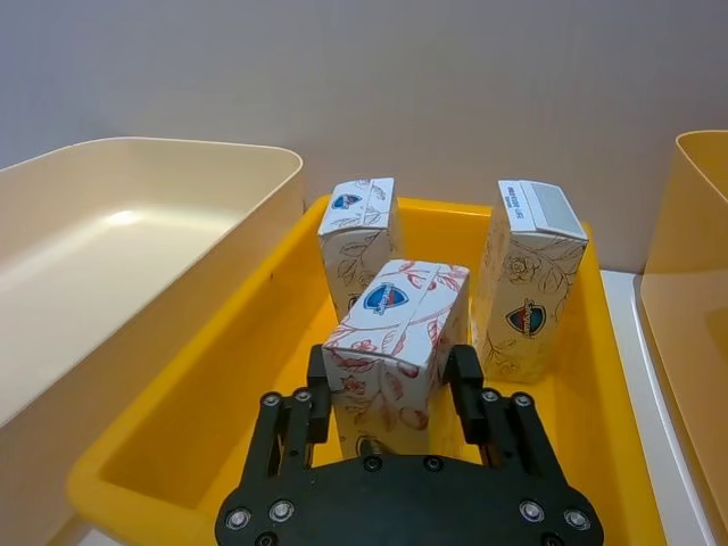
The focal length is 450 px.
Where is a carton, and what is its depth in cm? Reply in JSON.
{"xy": [537, 241], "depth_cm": 20.4}
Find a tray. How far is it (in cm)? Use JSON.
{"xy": [155, 478], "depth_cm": 16.9}
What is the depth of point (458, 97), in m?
0.325
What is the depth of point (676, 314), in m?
0.246
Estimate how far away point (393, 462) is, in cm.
12.1
